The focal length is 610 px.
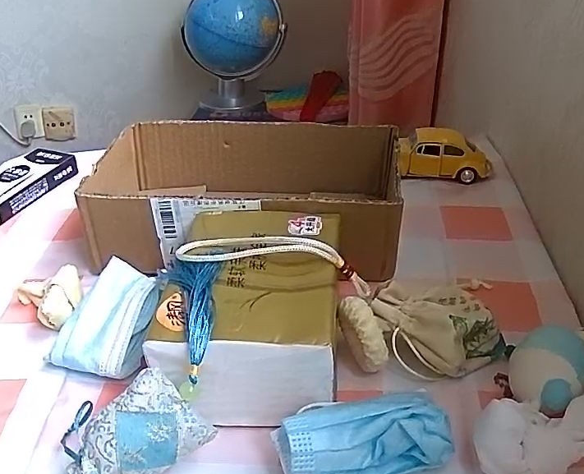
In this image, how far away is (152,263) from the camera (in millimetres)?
438

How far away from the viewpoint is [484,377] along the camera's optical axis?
1.125 feet

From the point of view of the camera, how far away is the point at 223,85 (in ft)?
4.300

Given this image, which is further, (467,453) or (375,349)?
(375,349)

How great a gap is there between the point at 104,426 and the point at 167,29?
127.7 cm

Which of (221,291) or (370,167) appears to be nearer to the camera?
(221,291)

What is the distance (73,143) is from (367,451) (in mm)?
1446

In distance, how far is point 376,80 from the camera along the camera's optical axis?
3.284ft

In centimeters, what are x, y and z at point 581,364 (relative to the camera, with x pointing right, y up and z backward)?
(15.6, -6.5, -29.8)

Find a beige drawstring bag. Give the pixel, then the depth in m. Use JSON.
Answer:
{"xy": [444, 326], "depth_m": 0.335}

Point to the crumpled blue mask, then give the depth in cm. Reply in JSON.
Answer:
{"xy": [366, 442], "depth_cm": 27.7}

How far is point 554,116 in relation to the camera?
477 mm

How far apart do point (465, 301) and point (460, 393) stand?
60 mm

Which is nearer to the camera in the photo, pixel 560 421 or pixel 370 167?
pixel 560 421

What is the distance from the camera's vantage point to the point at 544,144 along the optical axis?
1.633 ft

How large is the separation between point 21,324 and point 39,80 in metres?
1.227

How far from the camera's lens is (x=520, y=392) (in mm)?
308

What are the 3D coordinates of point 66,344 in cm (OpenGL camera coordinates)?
(-13.9, -5.9, -35.6)

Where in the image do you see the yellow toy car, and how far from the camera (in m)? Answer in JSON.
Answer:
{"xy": [444, 154], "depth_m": 0.564}

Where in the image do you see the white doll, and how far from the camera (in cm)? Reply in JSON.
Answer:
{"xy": [542, 421], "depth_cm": 27.6}

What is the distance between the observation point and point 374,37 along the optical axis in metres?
0.963
